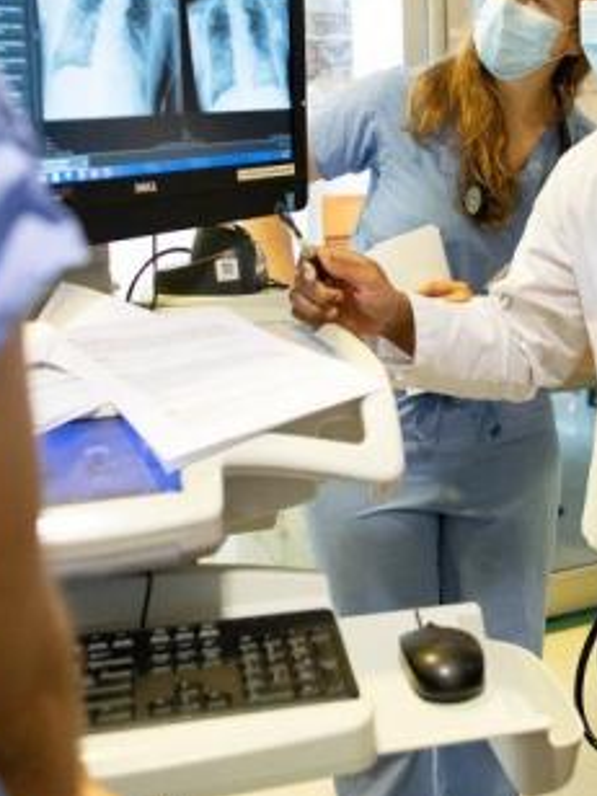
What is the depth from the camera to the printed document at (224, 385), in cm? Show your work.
Edges: (29, 356), (379, 381)
Real size parallel to the image plane: about 29.6 cm
Size in the image = sqrt((379 - 29)^2 + (381 - 356)^2) = 351 px
Focal length: about 1130 px
Depth = focal length * real size / size in the image = 1130 * 29.6 / 351 = 95.3 cm
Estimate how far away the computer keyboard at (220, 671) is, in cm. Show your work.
Edges: (85, 683), (348, 655)
Real size parallel to the image plane: about 19.9 cm
Size in the image = sqrt((348 - 85)^2 + (683 - 655)^2) = 264 px
Depth = focal length * real size / size in the image = 1130 * 19.9 / 264 = 85.2 cm
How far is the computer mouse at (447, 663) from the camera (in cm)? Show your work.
Edges: (401, 657), (485, 657)
Real size parallel to the image plane: about 6.8 cm
Size in the image = 485 - 401 = 84 px
Depth = focal length * real size / size in the image = 1130 * 6.8 / 84 = 91.5 cm
